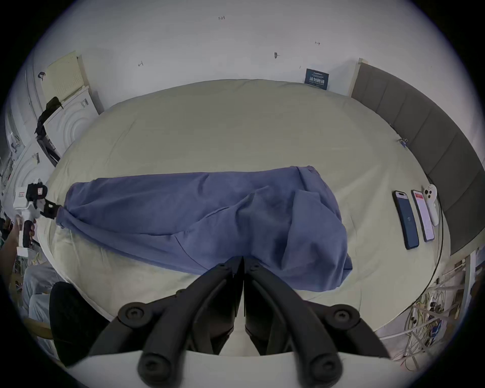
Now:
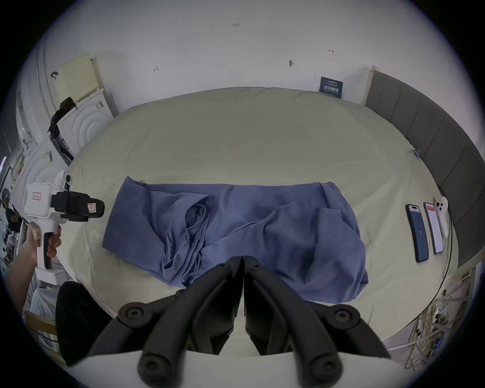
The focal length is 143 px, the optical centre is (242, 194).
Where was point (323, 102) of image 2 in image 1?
[308, 93]
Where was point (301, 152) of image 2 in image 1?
[280, 139]
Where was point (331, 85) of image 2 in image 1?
[316, 76]
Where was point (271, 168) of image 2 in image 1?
[249, 155]
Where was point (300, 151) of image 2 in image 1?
[279, 138]
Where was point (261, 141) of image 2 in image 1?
[240, 129]
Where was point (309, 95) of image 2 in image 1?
[293, 86]
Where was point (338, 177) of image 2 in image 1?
[319, 164]
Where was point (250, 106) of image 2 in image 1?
[232, 97]
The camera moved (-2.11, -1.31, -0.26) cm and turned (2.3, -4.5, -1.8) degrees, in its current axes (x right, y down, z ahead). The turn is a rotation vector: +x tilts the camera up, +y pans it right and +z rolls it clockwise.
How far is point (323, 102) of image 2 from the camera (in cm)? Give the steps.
Match in image 1: (308, 93)
Lens distortion: too large to triangulate
Depth ~ 54.7 cm
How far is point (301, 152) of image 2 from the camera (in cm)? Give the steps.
Match in image 1: (280, 139)
Lens distortion: small
Without the rotation = (280, 139) rotated by (-2.3, 4.5, 1.8) degrees = (293, 146)
Parallax in x = 293 - 301 = -8 px, too small to triangulate
Depth ~ 30.8 cm
